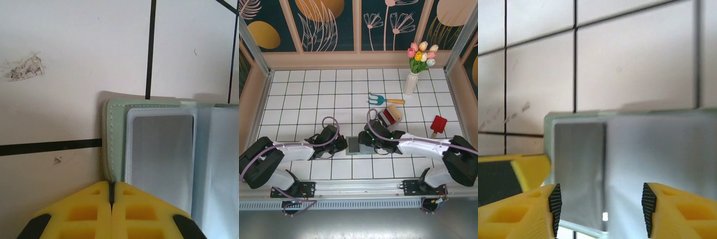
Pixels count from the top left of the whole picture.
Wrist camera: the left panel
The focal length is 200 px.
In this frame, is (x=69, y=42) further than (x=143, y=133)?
No

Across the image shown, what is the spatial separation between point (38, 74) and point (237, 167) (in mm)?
156

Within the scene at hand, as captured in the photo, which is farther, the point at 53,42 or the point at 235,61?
the point at 235,61

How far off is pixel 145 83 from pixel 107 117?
1.27 inches

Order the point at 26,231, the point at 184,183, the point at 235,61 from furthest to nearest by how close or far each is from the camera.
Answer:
1. the point at 235,61
2. the point at 184,183
3. the point at 26,231

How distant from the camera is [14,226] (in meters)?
0.073

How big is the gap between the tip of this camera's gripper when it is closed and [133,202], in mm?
24

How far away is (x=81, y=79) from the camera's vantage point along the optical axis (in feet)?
0.281

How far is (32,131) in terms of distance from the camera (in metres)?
0.075

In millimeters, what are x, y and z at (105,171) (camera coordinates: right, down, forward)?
(-7, 26, 97)

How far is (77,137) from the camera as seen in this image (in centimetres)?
8.7

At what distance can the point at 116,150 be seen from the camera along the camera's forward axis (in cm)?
9.7

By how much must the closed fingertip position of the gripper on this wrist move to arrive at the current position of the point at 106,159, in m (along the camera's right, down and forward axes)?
(-0.003, -0.015, 0.002)

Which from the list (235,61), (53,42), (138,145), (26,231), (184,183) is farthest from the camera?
(235,61)

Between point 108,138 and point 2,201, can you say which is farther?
point 108,138

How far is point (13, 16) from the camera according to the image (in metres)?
0.067

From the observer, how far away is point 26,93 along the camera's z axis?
72 mm

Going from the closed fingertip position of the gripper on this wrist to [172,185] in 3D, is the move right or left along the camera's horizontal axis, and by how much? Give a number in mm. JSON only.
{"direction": "right", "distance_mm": 36}

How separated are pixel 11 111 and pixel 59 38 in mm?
35

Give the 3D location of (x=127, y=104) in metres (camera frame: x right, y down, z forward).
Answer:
(0.004, -0.008, 0.099)

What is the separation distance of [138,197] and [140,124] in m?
0.039

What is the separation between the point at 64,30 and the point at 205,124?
0.103 meters

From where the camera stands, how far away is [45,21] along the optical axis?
7.4 centimetres

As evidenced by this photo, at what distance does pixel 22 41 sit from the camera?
69mm

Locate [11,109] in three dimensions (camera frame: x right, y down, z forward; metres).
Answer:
(-0.039, -0.004, 0.069)

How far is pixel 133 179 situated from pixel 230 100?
0.407 ft

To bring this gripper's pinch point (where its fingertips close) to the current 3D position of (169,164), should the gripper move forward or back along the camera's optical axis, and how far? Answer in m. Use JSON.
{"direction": "forward", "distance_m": 0.025}
